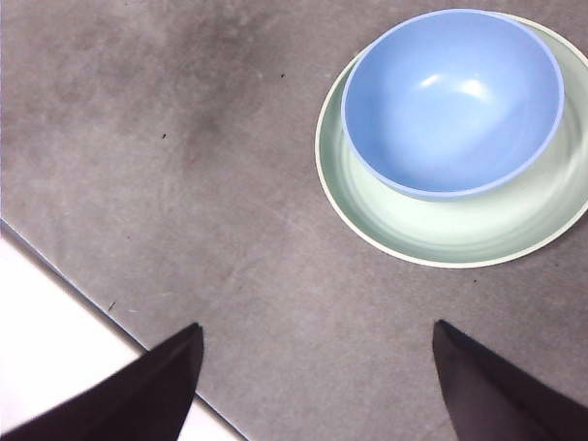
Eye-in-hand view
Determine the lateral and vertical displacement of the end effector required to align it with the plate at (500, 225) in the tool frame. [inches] It's 5.0 in to the right and 1.4 in down.
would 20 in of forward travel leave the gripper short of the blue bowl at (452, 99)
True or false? false
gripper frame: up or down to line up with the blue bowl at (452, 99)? It's up in the gripper's frame.
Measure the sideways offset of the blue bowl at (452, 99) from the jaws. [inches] My estimate is 4.2 in to the right.
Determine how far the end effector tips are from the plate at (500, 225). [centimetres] Around 22.5 cm to the plate at (500, 225).
